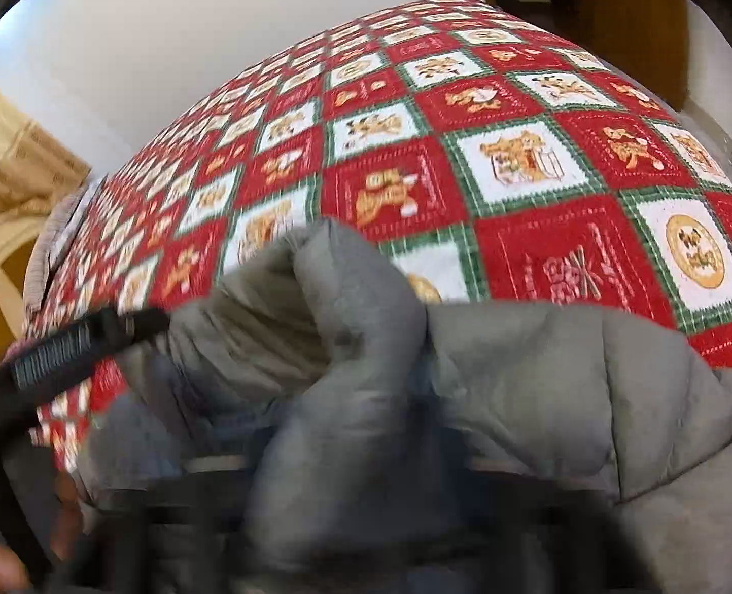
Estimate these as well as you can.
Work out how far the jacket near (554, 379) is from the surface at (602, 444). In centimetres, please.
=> Looks like 3.2 cm.
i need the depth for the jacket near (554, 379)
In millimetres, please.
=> Roughly 95 mm.
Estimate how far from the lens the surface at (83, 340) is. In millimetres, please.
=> Somewhere near 74 mm.
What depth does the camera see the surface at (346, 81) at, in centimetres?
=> I'd say 32.4 cm.
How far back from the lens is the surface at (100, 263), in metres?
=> Close to 0.426 m.
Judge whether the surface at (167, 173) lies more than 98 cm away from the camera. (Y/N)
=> N
